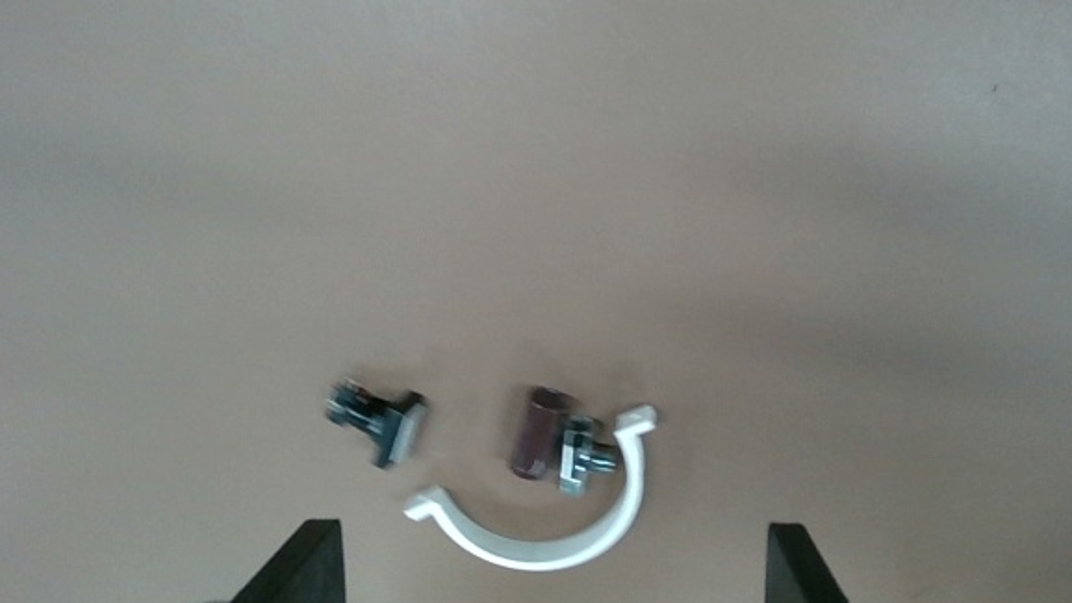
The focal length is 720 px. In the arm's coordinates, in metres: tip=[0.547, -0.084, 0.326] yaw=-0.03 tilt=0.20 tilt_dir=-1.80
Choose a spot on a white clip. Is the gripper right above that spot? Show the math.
White clip: pixel (538, 553)
Going straight down, the gripper lands at: (602, 242)
Gap right in the picture ≈ -0.055 m
Gap up in the picture ≈ -0.244 m
Picture right, in the arm's axes = (cos(yaw), sin(yaw)) = (cos(-0.03), sin(-0.03)) = (1.000, -0.030)
Picture up, in the arm's axes = (-sin(yaw), cos(yaw)) = (0.030, 1.000)
Move = gap right · picture right + gap up · picture up = -0.055 · (1.000, -0.030) + (-0.244) · (0.030, 1.000) = (-0.062, -0.242) m
Goal = tip + move = (0.547, -0.084) + (-0.062, -0.242) = (0.485, -0.326) m
Distance to move = √((-0.062)² + (-0.242)²) = 0.250 m
Lined up (within 0.02 m)? 0.250 ≥ 0.02, so no
